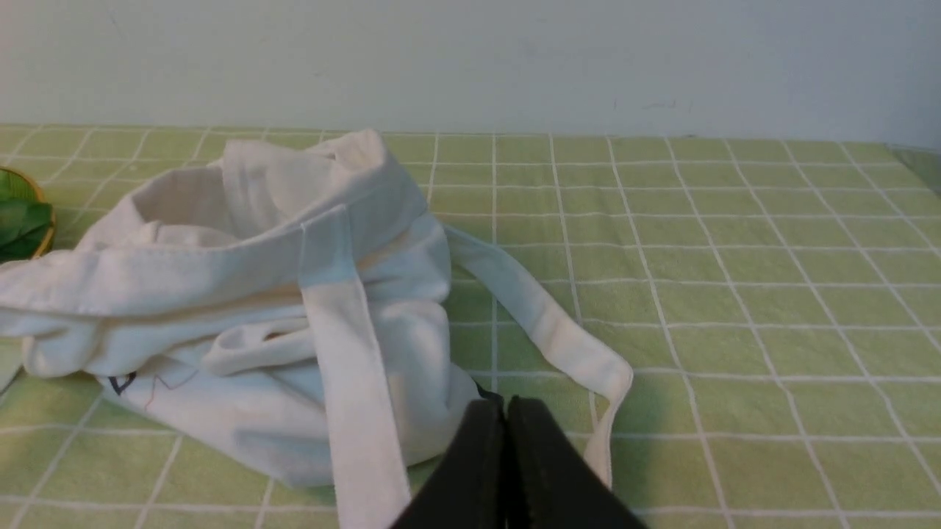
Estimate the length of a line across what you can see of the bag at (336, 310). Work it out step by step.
Physical size ≈ 15.1 cm
Endpoints: (258, 470), (405, 171)
Size in pixels = √((405 − 258)² + (470 − 171)²) = 333 px
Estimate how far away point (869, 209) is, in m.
0.488
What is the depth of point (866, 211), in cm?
48.5
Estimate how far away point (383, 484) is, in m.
0.219
